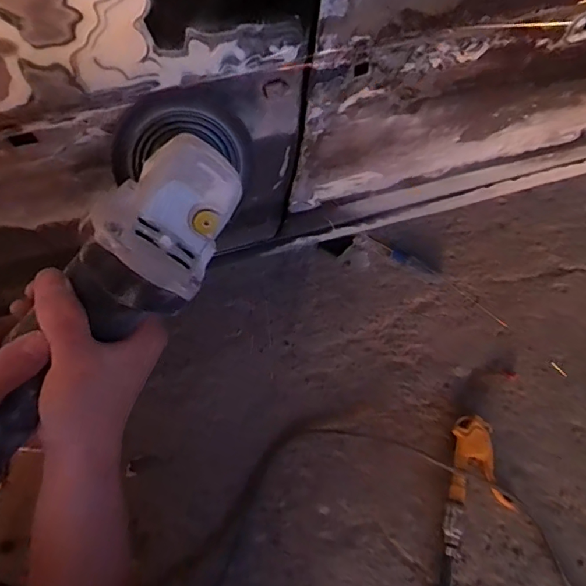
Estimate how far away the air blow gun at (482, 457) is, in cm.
64.0
